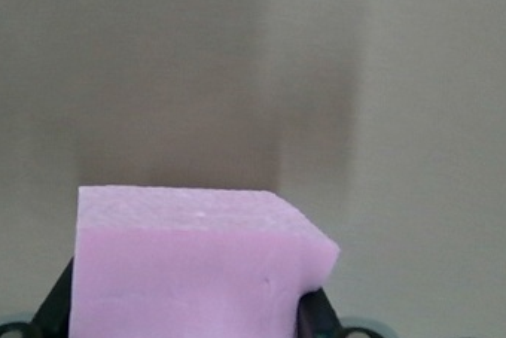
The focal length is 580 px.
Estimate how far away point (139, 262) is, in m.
0.126
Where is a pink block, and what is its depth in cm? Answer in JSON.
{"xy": [191, 277], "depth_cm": 12.8}
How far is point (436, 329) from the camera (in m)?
0.197
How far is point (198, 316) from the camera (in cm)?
12.8
